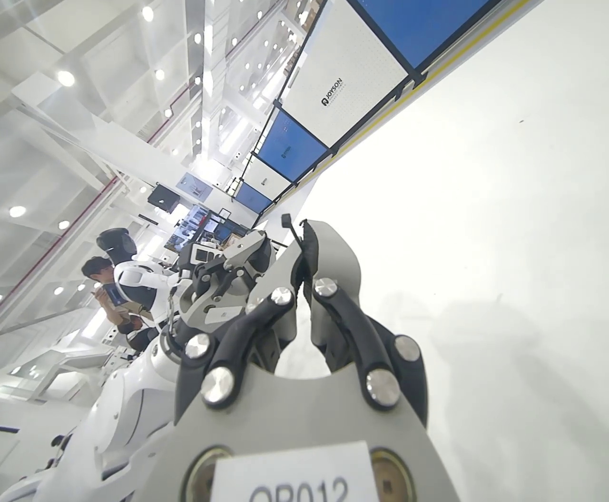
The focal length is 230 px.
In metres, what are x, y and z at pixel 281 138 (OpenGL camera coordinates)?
(-0.413, 1.626, -3.443)

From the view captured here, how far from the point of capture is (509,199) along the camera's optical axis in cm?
17.7

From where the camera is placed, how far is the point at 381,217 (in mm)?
312

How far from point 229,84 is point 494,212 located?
272.77 inches

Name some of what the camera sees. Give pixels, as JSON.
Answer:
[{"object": "black zip tie", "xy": [288, 222]}]

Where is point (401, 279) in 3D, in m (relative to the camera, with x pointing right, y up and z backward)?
(0.098, -0.042, -0.224)

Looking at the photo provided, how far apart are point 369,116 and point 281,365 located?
2.878 meters

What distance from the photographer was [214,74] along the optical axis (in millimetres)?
5149

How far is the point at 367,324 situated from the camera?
74mm

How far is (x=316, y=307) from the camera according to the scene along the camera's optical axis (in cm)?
8.8

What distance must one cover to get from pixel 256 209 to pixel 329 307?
5.522 m

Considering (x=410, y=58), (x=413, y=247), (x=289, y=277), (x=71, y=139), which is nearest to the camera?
(x=289, y=277)

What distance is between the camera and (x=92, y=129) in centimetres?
368.0

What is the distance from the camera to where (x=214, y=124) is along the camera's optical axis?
5614 millimetres

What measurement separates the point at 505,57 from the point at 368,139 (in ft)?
0.943

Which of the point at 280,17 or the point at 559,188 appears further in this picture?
the point at 280,17

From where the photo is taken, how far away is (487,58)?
30.4 cm

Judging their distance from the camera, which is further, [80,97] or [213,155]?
[213,155]
